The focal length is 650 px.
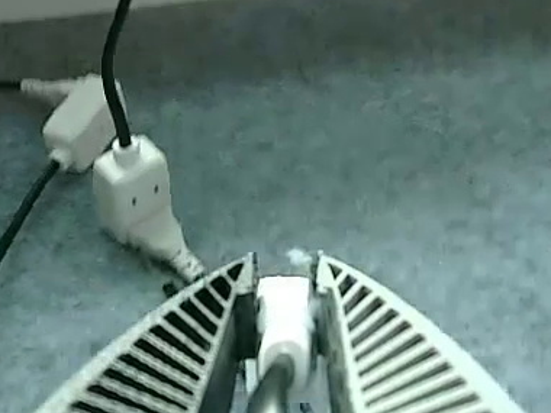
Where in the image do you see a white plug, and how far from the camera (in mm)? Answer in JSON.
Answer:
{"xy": [283, 328], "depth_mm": 121}

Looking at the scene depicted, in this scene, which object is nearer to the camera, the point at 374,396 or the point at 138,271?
the point at 374,396

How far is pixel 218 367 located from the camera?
0.354ft

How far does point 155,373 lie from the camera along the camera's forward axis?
100 mm

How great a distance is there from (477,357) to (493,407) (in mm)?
213

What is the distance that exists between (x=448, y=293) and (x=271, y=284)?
198 millimetres

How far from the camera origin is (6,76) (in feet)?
1.377

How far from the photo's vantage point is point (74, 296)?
31.0cm

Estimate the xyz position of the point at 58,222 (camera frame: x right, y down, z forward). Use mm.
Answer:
(-111, 8, 341)

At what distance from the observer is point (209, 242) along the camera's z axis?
0.330 metres

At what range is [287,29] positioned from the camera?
45.8 cm

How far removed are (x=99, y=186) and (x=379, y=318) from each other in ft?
0.732

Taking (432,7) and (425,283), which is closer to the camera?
(425,283)

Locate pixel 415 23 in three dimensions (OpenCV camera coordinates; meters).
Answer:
(0.101, -0.132, 0.466)

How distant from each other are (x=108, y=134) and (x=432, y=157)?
0.184 metres

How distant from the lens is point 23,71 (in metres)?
0.422

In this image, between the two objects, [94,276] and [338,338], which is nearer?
[338,338]

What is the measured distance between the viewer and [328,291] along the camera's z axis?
12.4cm
